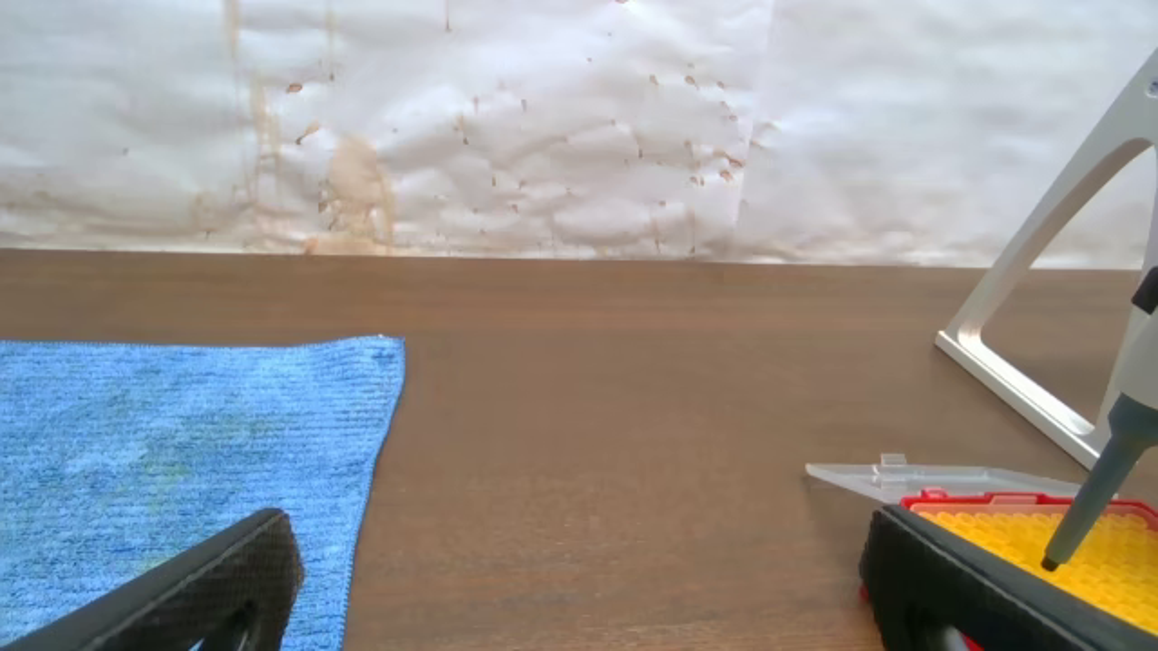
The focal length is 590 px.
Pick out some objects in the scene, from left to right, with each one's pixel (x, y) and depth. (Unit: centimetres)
- blue cloth: [116, 460], 32.2 cm
- white metal stand: [1129, 127], 35.8 cm

